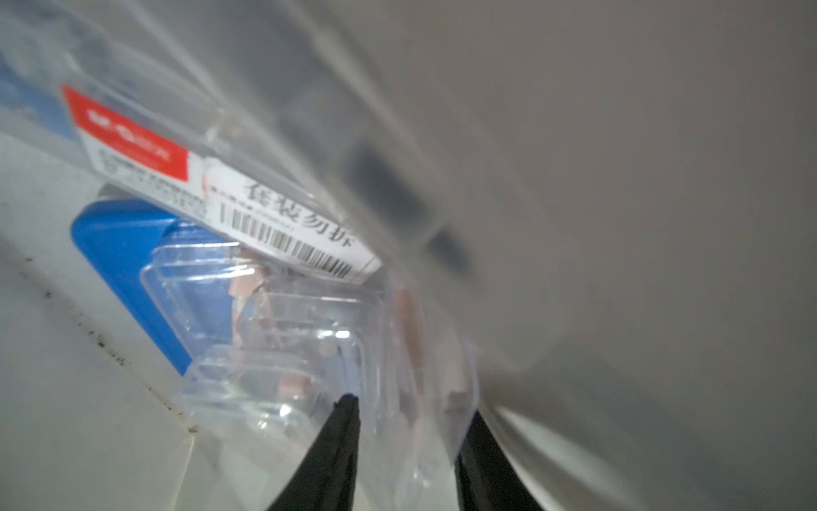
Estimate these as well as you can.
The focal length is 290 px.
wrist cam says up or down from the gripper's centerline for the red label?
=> up
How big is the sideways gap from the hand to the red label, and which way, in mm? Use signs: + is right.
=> -62
